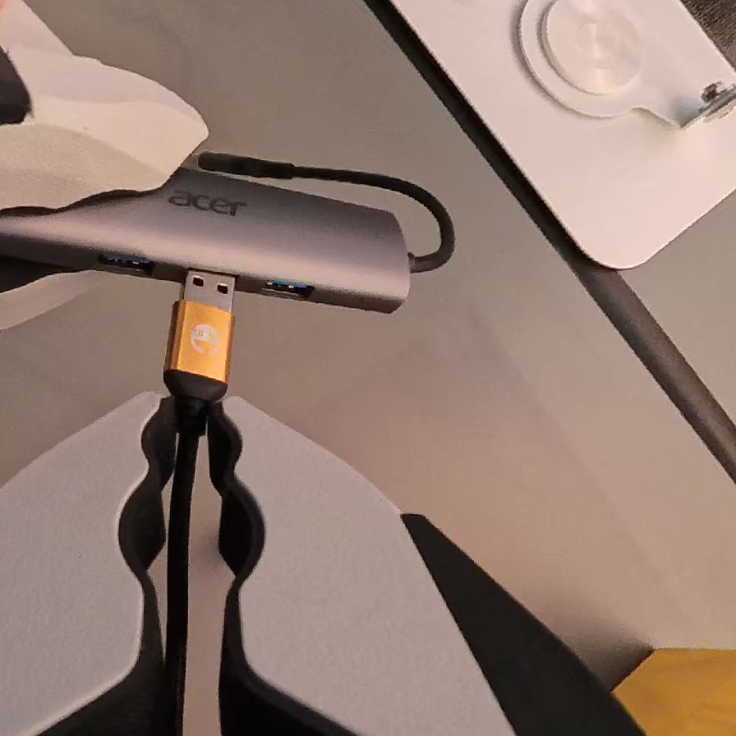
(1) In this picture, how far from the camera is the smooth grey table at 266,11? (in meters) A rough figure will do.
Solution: 0.36 meters
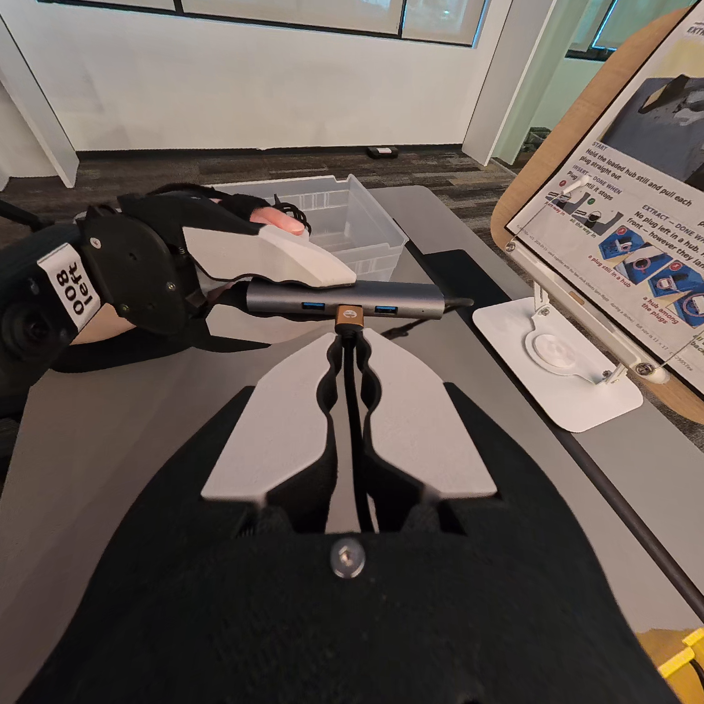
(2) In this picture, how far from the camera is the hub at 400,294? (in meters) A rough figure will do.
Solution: 0.17 meters
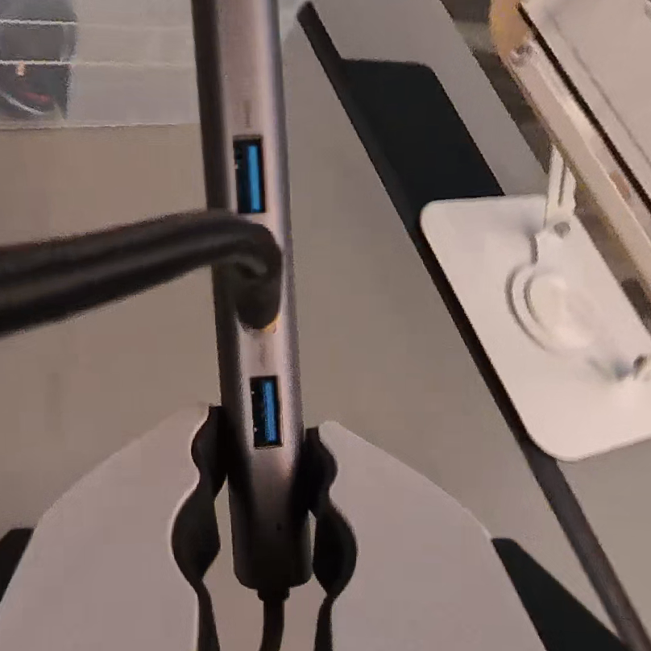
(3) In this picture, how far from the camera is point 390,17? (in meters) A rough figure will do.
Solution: 0.69 meters
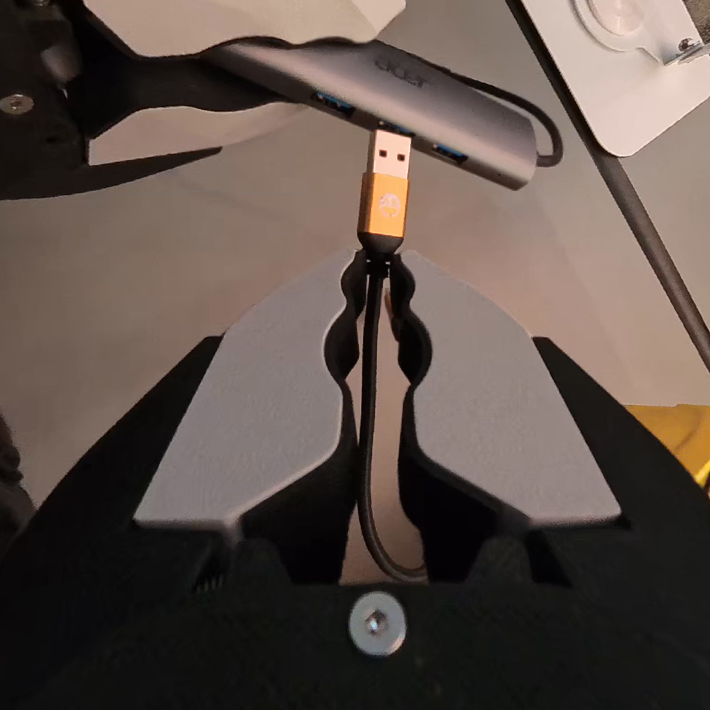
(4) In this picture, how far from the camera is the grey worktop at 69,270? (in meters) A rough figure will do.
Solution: 0.25 meters
